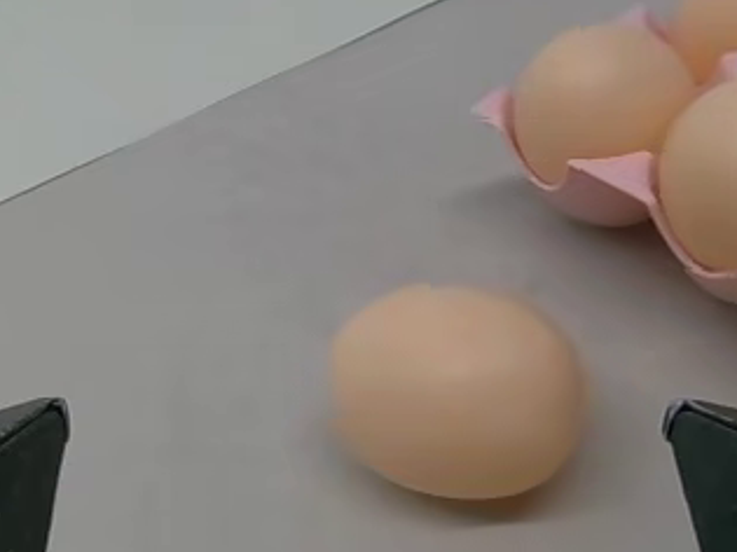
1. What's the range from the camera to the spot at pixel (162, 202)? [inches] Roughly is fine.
11 inches
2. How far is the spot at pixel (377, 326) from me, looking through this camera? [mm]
172 millimeters
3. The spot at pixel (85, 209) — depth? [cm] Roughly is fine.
28 centimeters
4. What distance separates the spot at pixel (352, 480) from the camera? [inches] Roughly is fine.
7 inches
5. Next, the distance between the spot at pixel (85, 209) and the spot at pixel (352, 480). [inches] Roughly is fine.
6 inches
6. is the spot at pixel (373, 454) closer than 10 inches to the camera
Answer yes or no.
yes
